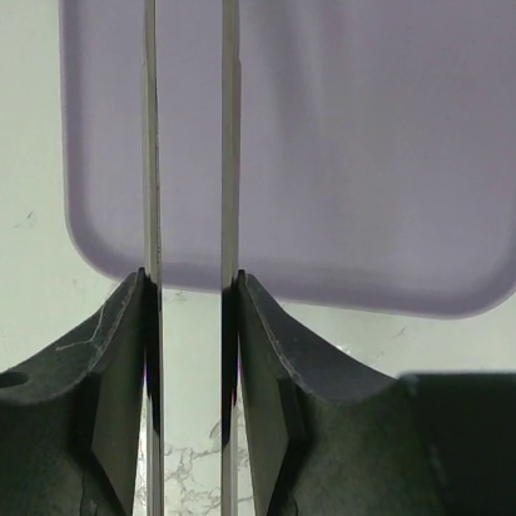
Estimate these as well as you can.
The gripper's remaining advance to be level with the lilac tray at (413,43) is eleven centimetres.
Taken left-right from the claw, the lilac tray at (413,43) is located ten centimetres to the right.
